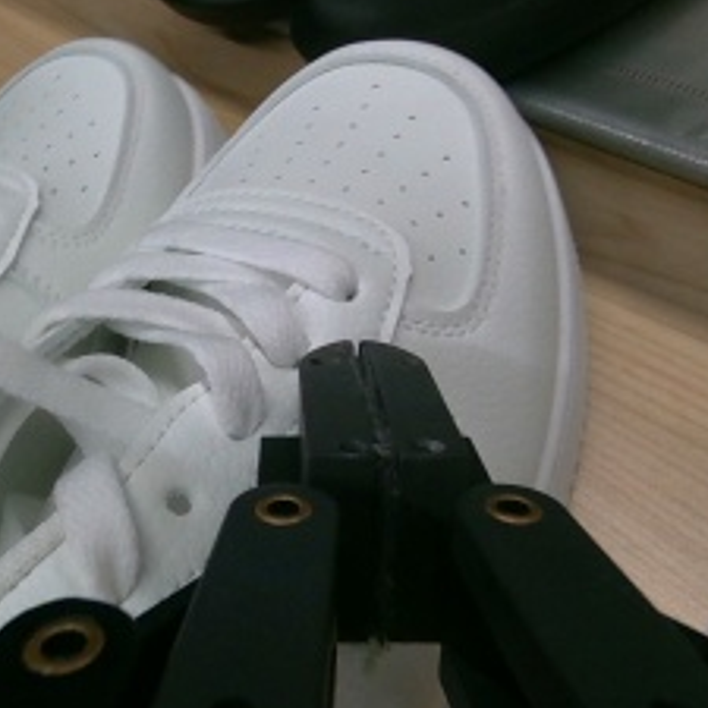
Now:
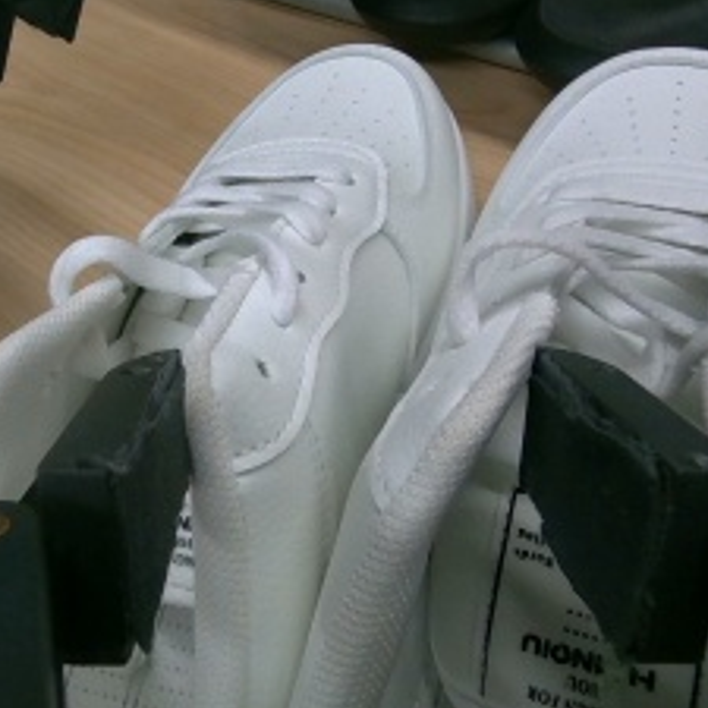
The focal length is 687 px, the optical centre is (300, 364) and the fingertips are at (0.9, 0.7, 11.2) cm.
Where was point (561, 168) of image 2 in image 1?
[189, 200]
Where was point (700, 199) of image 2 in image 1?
[279, 251]
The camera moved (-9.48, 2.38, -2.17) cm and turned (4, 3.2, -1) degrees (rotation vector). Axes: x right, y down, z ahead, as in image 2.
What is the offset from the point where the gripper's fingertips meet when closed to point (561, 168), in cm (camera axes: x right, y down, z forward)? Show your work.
Match in image 1: (189, 200)
Lens distortion: small
Corrected for the turn = (189, 200) rotated by (-4, -3.2, 1) degrees = (154, 246)
Shift in x = 154 - 561 = -407 px
Pixels from centre = 154 - 300 = -146 px
Depth = (focal length × move right - pixels from centre × move ahead) / shift = (687 × (-9.48) - (-146) × (-2.17)) / (-407) = (-6512.76 - 316.82) / (-407) = -6829.58 / (-407) = 16.8 cm
Right of the camera = (x - centre x) × depth / focal length = (561 - 300) × 16.8 / 687 = 6.4 cm
Down from the camera = (y - centre y) × depth / focal length = (168 - 364) × 16.8 / 687 = -4.8 cm
Offset = (right, down, depth) - fingertips = (6.4, -4.8, 16.8) - (0.9, 0.7, 11.2) = (5.5, -5.5, 5.6) cm
Between the fingers? no
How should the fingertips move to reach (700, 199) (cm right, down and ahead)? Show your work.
Match in image 1: (279, 251)
Lens distortion: small
Corrected for the turn = (279, 251) rotated by (-4, -3.2, 1) degrees = (242, 299)
Shift in x = 242 - 700 = -458 px
Pixels from centre = 242 - 300 = -58 px
Depth = (focal length × move right - pixels from centre × move ahead) / shift = (687 × (-9.48) - (-58) × (-2.17)) / (-458) = (-6512.76 - 125.86) / (-458) = -6638.62 / (-458) = 14.5 cm
Right of the camera = (x - centre x) × depth / focal length = (700 - 300) × 14.5 / 687 = 8.4 cm
Down from the camera = (y - centre y) × depth / focal length = (199 - 364) × 14.5 / 687 = -3.5 cm
Offset = (right, down, depth) - fingertips = (8.4, -3.5, 14.5) - (0.9, 0.7, 11.2) = (7.5, -4.2, 3.3) cm
Between the fingers? no
